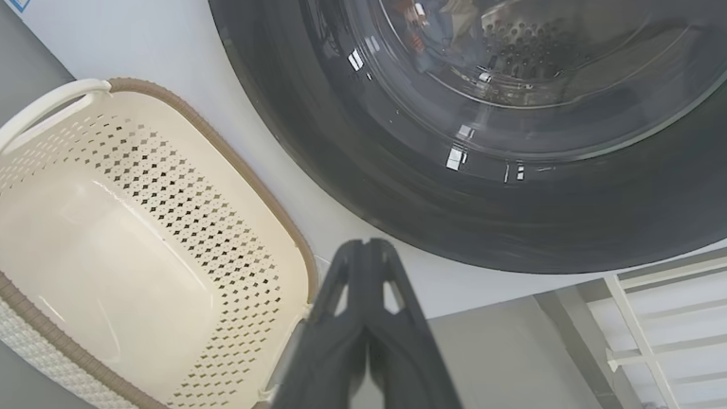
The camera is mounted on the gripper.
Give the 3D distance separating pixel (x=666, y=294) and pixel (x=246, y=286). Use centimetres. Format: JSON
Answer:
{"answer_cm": 135.2}
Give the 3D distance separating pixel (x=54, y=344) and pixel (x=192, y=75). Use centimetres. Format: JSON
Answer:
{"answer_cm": 24.9}
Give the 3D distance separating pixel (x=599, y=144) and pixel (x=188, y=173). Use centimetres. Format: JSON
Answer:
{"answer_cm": 38.0}
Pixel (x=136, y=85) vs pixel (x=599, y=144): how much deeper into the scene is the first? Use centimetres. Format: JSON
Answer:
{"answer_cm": 5.2}
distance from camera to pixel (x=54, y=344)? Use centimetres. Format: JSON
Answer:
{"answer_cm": 28.0}
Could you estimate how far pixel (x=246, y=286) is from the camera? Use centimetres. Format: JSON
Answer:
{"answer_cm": 53.0}
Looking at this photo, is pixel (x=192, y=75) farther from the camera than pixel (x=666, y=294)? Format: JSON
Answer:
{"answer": false}
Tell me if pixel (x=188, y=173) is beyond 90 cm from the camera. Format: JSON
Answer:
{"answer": false}
